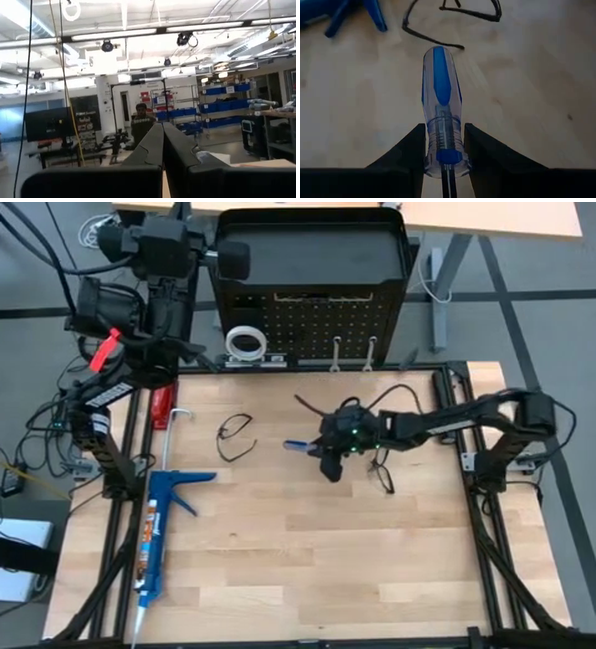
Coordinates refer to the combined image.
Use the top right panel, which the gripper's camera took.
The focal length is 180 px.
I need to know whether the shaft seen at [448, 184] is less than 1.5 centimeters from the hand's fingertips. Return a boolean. false
